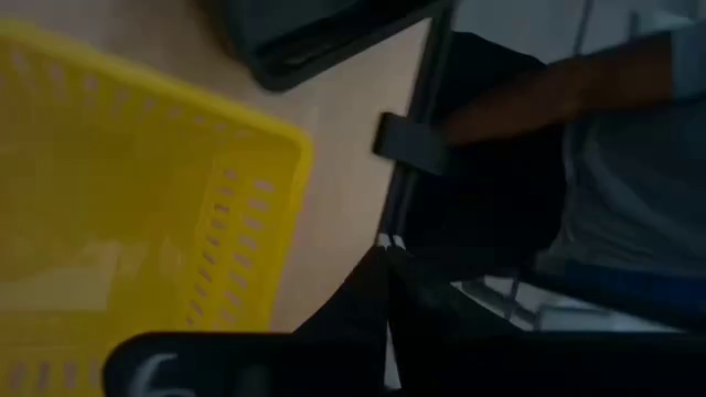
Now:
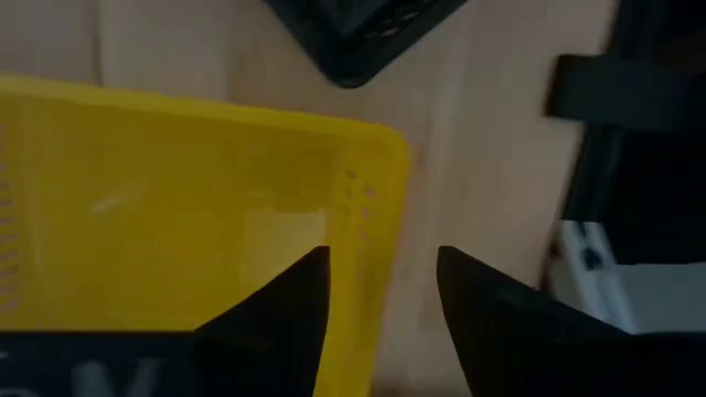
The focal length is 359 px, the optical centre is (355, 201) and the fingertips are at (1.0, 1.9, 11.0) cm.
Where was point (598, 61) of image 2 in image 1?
[403, 121]
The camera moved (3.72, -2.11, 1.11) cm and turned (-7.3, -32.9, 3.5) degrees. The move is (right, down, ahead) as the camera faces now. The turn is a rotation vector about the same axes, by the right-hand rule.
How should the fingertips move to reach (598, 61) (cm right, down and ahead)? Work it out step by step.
In image 1: (403, 121)
Lens distortion: small
Corrected for the turn = (403, 121) rotated by (7.3, 32.9, -3.5) degrees = (662, 25)
Parallax in x = 662 − 598 = 64 px
Pixels from centre = 662 − 355 = 307 px
Depth = (focal length × move right − pixels from centre × move ahead) / parallax = (359 × 3.72 − 307 × 1.11) / 64 = (1335.48 − 340.77) / 64 = 994.71 / 64 = 15.5 cm
Right of the camera ≈ 10.6 cm
Down from the camera ≈ -6.2 cm
From the fingertips = (right, down, depth) − fingertips = (10.6, -6.2, 15.5) − (1.0, 1.9, 11.0) = (9.6, -8.1, 4.5) cm
If I closed now, would that point be between the fingertips? no
